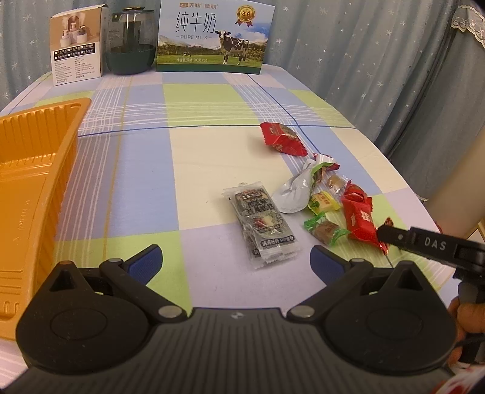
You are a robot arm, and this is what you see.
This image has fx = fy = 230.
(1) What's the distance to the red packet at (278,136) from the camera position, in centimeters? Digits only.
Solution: 29.0
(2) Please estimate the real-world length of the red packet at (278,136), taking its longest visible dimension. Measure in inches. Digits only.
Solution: 2.9
